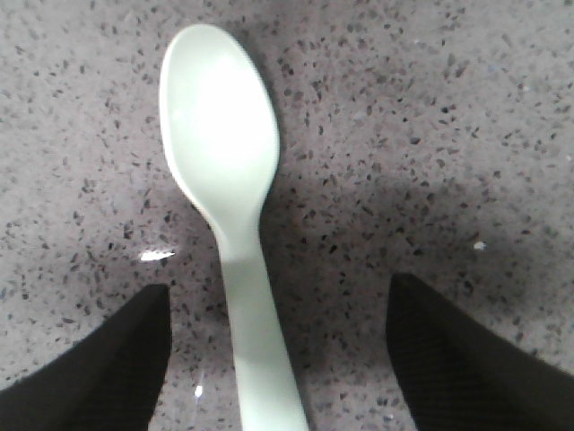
Report the depth value at pixel (229, 215). Give it in inches. Round it. Say it as you would aloud. five inches
Report the depth value at pixel (52, 330). Give it in inches. Round it. Say it as you would aloud. six inches
Report the depth value at pixel (508, 250). Give it in inches. Round it. Say it as you would aloud. six inches
Report the depth value at pixel (138, 289). Give it in inches. Round it. Say it as you would aloud. six inches
Report the depth value at pixel (381, 346). Give it in inches. Round it. Say it as you would aloud. six inches
Report the depth value at pixel (163, 167). Give it in inches. Round it. Say it as you would aloud. six inches
I need the actual distance from pixel (21, 403) to pixel (163, 167), not the on-screen one. Give it in inches. Round it. Say it as you would aloud. four inches
Any idea how far pixel (508, 250) is from pixel (52, 330)? Give it in inches. Round it. Say it as you would aloud. six inches
